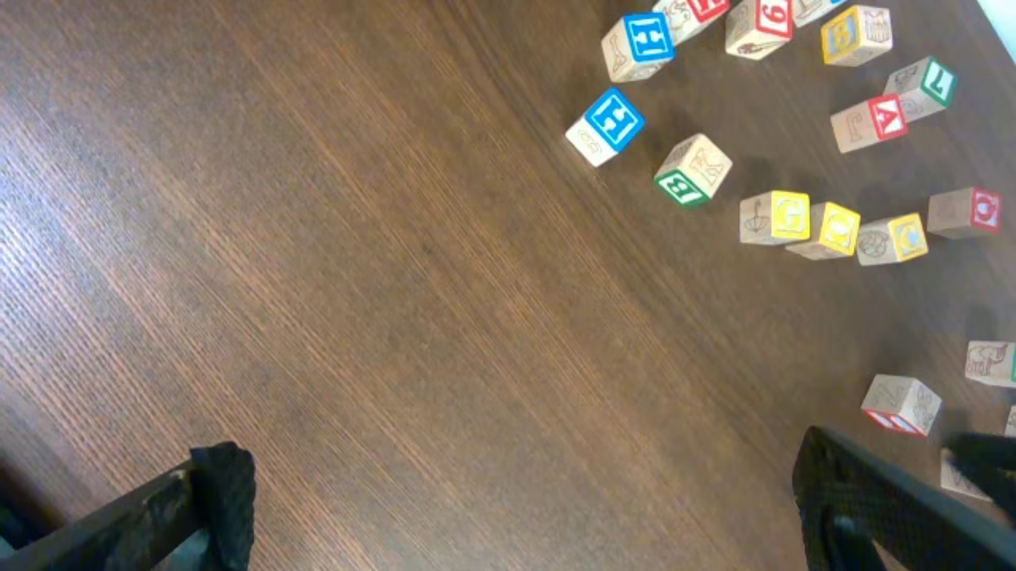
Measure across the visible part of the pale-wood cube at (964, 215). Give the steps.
True size ≈ 3.6 cm
Opposite edges: (964, 189), (964, 237)
Size in the image = 237 - 189 = 48 px
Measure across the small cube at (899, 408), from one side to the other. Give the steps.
True size ≈ 3.9 cm
Opposite edges: (891, 428), (912, 378)
Size in the image = √((912 - 891)² + (428 - 378)²) = 54 px
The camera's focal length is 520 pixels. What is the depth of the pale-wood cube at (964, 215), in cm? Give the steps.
Distance from the camera = focal length × true size / size in the image = 520 × 3.6 / 48 = 39.0 cm
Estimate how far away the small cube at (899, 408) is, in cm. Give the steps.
Distance from the camera = focal length × true size / size in the image = 520 × 3.9 / 54 = 37.6 cm
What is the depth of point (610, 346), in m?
0.329
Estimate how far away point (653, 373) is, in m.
0.336
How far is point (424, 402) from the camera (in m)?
0.296
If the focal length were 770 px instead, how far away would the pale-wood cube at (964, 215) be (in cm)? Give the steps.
Distance from the camera = focal length × true size / size in the image = 770 × 3.6 / 48 = 57.8 cm
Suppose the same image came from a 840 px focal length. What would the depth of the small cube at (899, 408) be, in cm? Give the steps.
Distance from the camera = focal length × true size / size in the image = 840 × 3.9 / 54 = 60.7 cm
